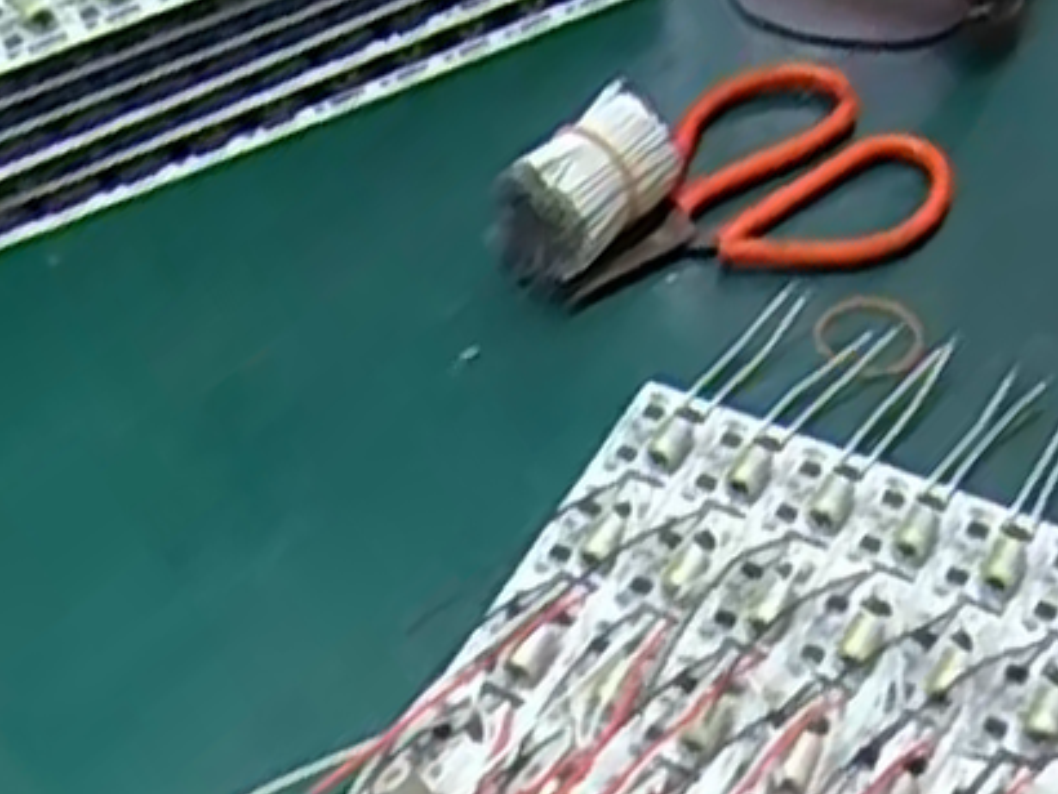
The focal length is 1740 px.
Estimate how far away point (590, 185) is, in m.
0.48
